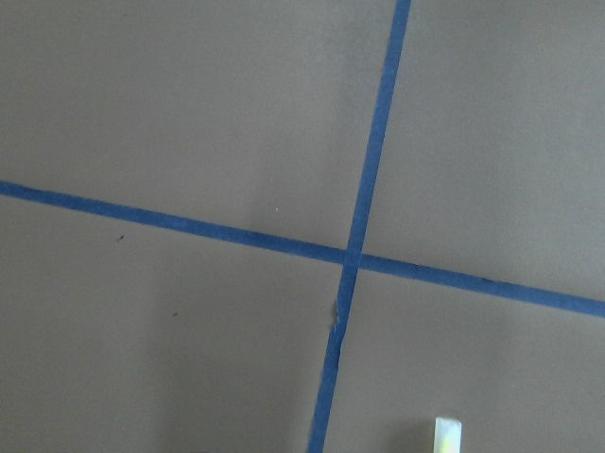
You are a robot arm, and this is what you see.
(1) How far is the spot at x=146, y=340 from where the picture was taken?
A: 12 inches
B: 17 inches
Solution: A
(2) The spot at x=177, y=318 — depth?
A: 12 inches
B: 19 inches
C: 7 inches
D: 32 inches
Solution: A
(3) Please report the distance between the lens and the spot at x=103, y=216.
A: 21 inches
B: 7 inches
C: 37 inches
D: 12 inches
Solution: D
